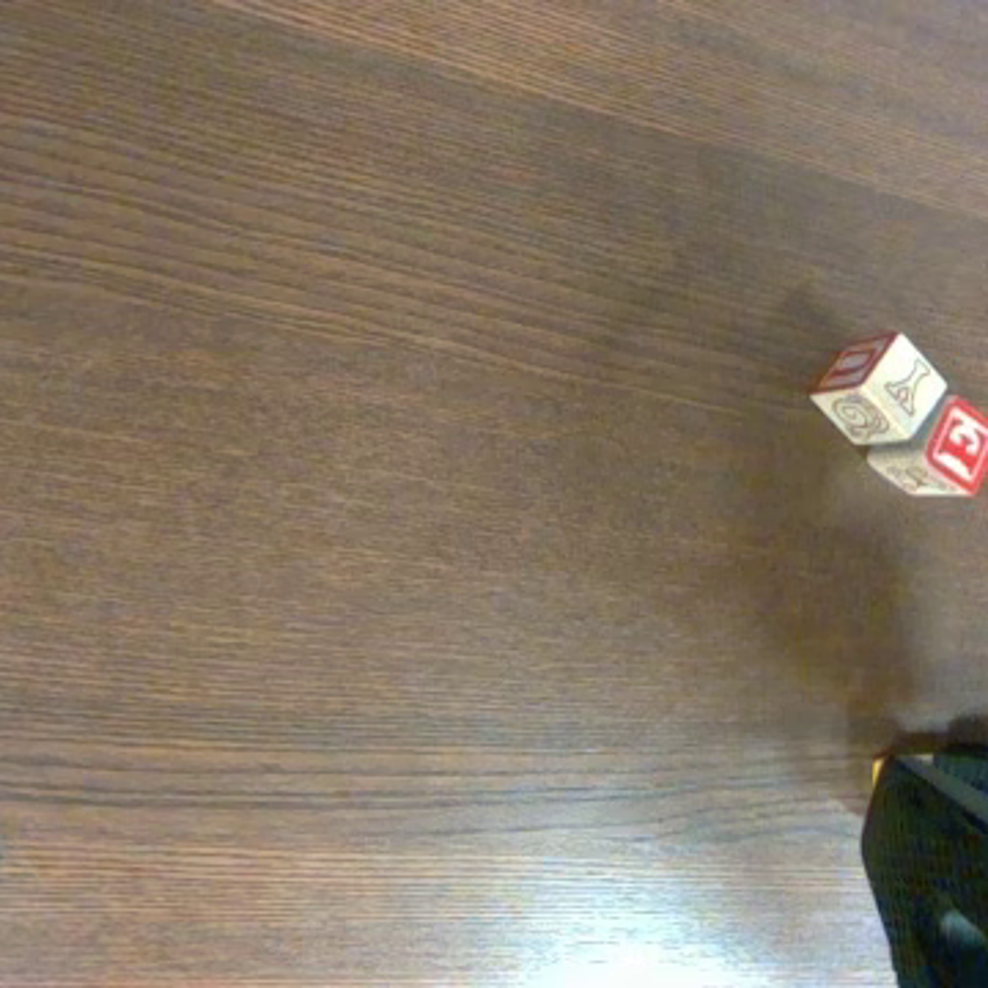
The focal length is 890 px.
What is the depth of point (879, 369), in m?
0.34
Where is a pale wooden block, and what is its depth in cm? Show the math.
Pixel: (882, 385)
Edge pixels: (841, 429), (918, 351)
Size in the image = √((918 - 841)² + (429 - 351)²) = 110 px
Actual size ≈ 4.0 cm
Depth = focal length × actual size / size in the image = 890 × 4.0 / 110 = 32.4 cm
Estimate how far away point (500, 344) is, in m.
0.32
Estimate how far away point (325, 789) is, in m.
0.30
